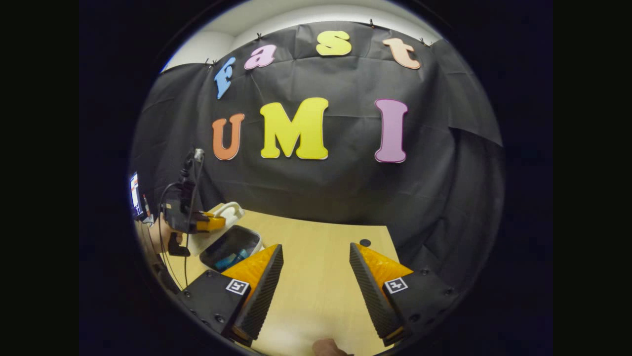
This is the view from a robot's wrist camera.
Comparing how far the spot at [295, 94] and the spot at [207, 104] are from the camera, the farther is the spot at [207, 104].
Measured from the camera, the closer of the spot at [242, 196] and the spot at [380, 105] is the spot at [380, 105].
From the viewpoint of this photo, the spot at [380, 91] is 52.7 centimeters away.
